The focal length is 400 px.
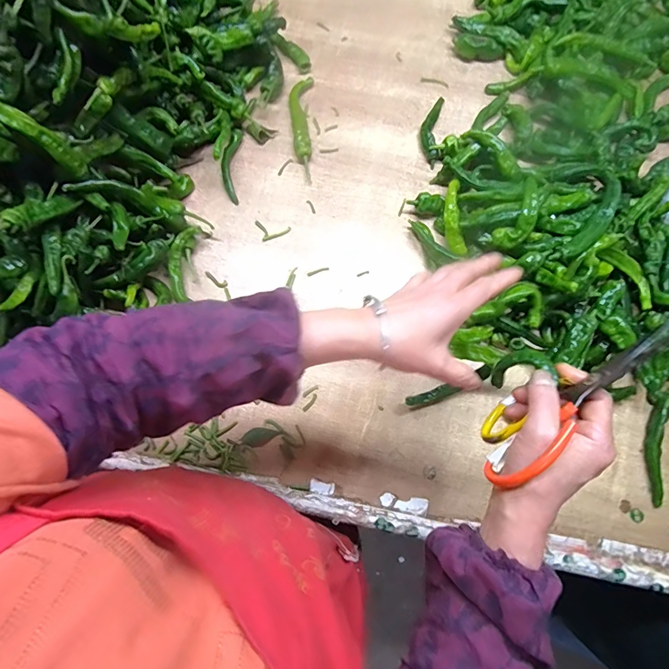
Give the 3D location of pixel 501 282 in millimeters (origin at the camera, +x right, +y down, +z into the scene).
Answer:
(144, -45, 348)

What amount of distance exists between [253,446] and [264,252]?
27.9 cm

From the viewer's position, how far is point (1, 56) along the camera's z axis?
407mm

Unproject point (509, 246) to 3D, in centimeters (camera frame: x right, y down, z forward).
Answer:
(23.1, -11.6, 53.2)

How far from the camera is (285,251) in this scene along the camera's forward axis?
60.1 cm

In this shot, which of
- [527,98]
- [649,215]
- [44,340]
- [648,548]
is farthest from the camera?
[527,98]

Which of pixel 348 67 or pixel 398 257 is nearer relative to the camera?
pixel 398 257

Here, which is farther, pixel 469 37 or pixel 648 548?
pixel 469 37

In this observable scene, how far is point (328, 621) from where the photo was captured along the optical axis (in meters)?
0.292

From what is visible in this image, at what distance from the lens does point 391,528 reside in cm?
49.6

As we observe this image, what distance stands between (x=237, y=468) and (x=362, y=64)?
2.181 feet

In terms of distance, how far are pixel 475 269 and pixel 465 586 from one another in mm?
257

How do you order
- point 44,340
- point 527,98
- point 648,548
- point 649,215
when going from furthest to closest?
1. point 527,98
2. point 649,215
3. point 648,548
4. point 44,340

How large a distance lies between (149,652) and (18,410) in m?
0.145

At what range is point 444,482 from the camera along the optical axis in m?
0.531

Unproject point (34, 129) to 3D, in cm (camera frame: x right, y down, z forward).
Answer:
(-32.3, -22.0, 43.4)

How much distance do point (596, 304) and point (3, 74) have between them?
0.740 m

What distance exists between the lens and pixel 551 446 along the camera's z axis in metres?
0.293

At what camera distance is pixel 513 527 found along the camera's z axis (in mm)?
305

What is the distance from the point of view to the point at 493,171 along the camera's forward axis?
1.972 ft

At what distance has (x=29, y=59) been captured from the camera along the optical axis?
43.9 cm

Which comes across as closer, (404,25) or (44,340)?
(44,340)

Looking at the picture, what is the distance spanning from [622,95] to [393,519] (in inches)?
28.33
